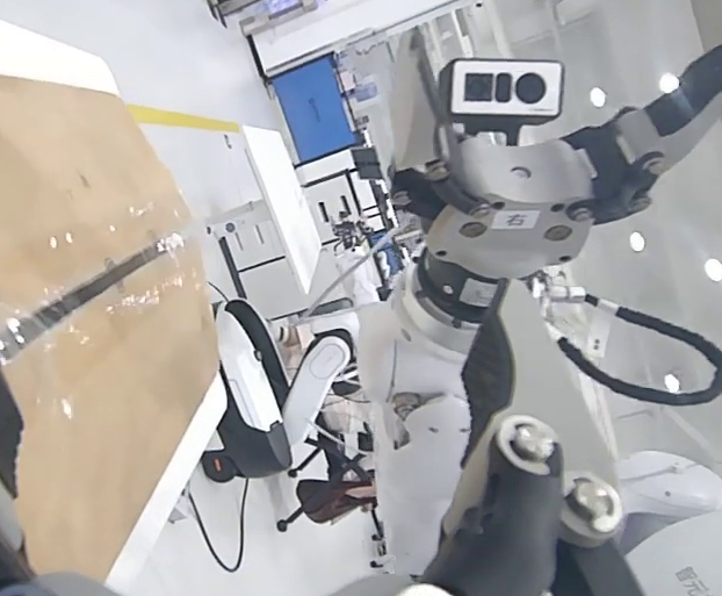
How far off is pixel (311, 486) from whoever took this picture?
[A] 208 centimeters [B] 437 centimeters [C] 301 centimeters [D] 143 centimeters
C
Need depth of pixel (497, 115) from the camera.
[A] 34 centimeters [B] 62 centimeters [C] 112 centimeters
A
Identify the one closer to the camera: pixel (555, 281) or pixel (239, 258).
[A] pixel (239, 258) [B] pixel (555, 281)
B
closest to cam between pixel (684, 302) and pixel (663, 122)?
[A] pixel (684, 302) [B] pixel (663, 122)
B
